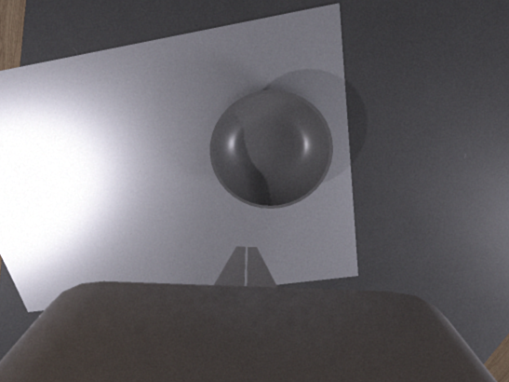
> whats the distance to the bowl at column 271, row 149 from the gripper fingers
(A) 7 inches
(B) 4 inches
A
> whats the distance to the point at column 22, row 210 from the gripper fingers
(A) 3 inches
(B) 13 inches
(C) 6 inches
B
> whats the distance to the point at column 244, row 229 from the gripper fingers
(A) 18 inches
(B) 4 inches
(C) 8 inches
C
